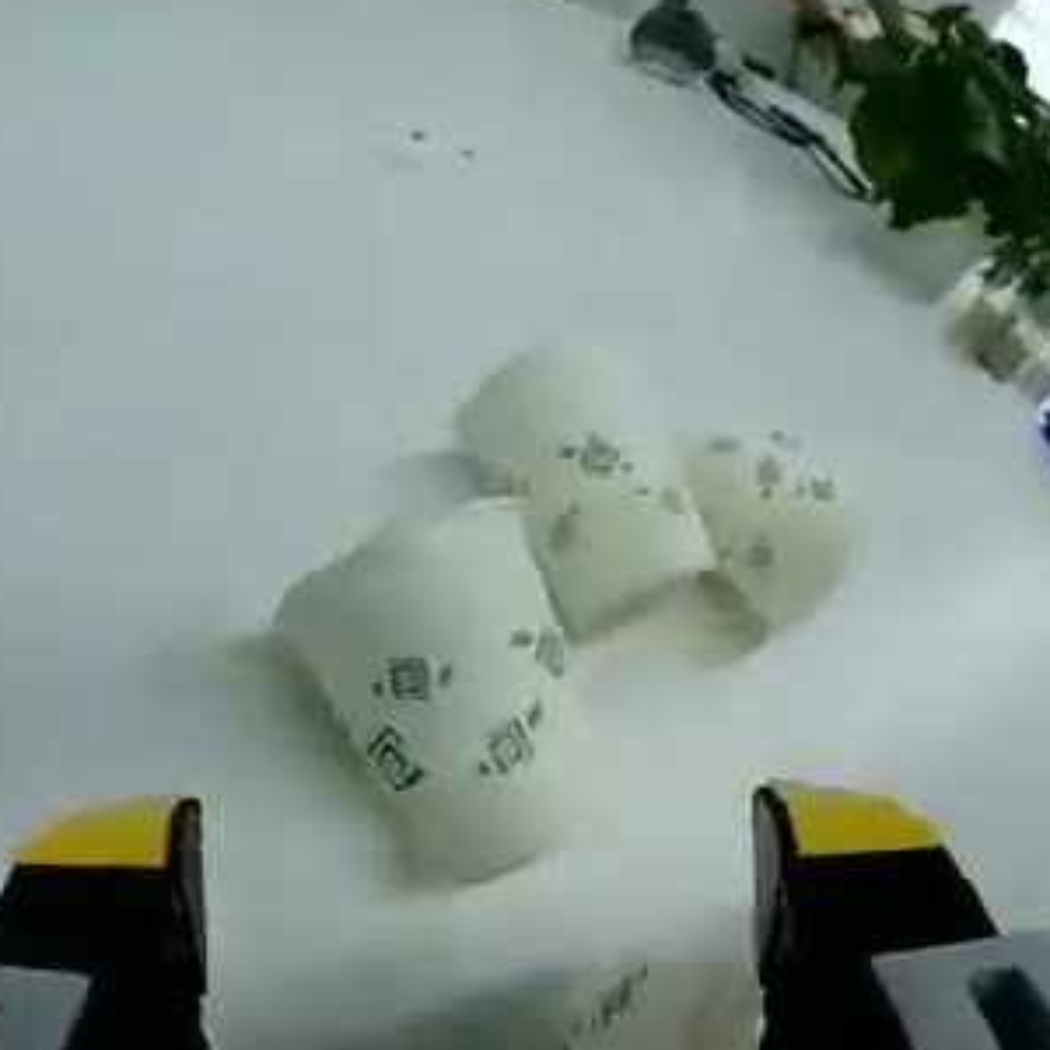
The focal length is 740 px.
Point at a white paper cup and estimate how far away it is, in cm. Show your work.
Position in the image: (572, 432)
Opposite edges: (523, 360), (658, 593)
Apparent span = sqrt((658 - 523)^2 + (593 - 360)^2) = 269 px
Physical span ≈ 8.5 cm
Distance from the camera = focal length * physical span / apparent span = 740 * 8.5 / 269 = 23.4 cm
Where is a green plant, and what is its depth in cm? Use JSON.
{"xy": [953, 127], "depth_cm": 54.6}
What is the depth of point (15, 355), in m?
0.232
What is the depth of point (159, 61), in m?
0.403
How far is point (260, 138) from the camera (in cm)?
37.9
